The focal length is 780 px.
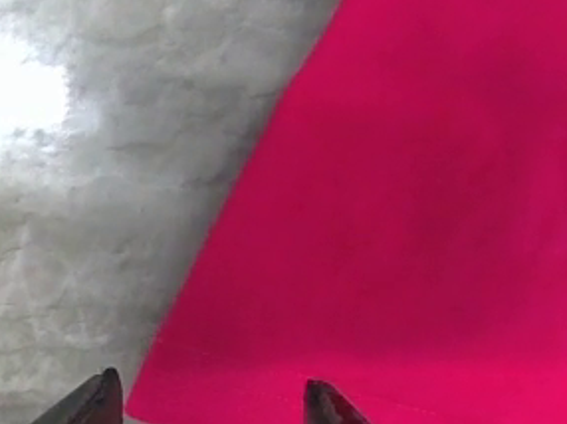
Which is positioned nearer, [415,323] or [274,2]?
[274,2]

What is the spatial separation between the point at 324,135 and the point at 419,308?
42mm

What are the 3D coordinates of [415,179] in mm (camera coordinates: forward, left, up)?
(148, -24, 6)

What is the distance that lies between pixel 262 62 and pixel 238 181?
23 mm

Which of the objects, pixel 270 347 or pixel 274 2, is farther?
pixel 270 347

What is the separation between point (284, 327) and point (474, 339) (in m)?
0.040

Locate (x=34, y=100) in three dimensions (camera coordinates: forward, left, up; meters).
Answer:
(0.138, 0.044, 0.020)

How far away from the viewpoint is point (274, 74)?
0.459 feet

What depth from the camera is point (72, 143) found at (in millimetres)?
142

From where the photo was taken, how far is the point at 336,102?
0.142 metres

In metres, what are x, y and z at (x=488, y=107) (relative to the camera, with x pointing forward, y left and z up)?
(0.142, -0.036, 0.018)

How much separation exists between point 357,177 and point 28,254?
66 mm

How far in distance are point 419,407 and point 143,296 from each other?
6.6 cm

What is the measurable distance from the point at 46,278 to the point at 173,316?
0.027 m

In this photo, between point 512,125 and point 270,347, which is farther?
point 270,347

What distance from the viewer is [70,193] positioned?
14.7 centimetres

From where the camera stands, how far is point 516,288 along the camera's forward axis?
0.158 metres

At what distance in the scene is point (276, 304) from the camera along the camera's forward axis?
16.0 centimetres

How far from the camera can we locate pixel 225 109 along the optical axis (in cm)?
14.2

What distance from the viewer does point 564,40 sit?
138mm

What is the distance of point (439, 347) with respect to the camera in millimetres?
165
